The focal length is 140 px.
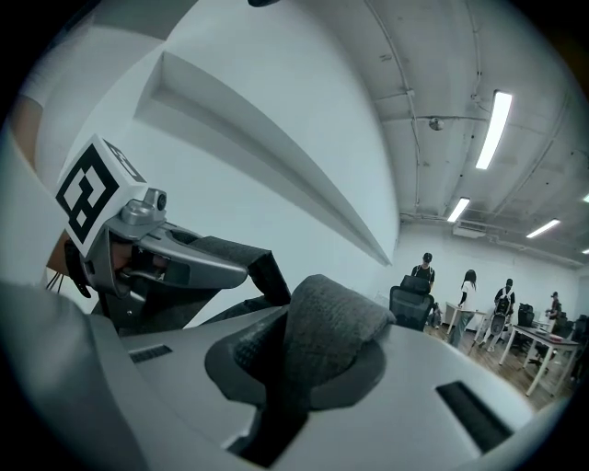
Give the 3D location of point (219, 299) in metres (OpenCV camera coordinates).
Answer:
(-0.332, 0.273, 0.528)

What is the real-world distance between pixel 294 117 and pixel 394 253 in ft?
17.27

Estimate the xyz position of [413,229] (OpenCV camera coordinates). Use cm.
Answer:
(437.8, -25.8, 428.7)

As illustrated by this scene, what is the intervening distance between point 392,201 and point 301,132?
273.0cm

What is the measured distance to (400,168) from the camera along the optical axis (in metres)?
2.25

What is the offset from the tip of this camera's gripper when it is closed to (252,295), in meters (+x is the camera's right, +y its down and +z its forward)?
(-0.210, 0.244, 0.540)

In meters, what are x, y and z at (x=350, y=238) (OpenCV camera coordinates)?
(0.570, 0.025, 1.415)

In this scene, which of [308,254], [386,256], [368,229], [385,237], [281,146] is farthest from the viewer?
[386,256]

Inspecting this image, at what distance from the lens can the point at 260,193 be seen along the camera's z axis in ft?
1.95

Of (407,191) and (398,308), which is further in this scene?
(407,191)

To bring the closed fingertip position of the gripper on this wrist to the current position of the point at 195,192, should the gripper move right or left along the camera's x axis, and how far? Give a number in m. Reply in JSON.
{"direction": "left", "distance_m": 0.337}

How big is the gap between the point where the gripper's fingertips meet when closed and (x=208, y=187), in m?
0.50

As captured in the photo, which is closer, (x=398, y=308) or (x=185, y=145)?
(x=185, y=145)

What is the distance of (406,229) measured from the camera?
4483mm

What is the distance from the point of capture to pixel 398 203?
10.928ft

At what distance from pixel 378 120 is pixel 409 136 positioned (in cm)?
64.5

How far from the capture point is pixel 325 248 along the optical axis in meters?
1.07

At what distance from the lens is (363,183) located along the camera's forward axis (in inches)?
41.21

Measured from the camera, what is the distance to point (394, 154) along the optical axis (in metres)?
1.99

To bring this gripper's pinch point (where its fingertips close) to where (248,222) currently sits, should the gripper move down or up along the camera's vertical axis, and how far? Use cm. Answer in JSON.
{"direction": "up", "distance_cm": 11.4}

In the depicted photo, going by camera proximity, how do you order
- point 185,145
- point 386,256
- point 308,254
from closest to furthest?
1. point 185,145
2. point 308,254
3. point 386,256

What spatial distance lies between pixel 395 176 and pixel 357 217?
8.108 feet

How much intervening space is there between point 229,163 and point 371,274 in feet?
9.93

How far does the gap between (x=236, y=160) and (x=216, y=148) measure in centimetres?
8.7

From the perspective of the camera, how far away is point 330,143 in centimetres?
64.6

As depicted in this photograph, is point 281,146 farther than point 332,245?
No

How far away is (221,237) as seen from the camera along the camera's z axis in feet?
1.64
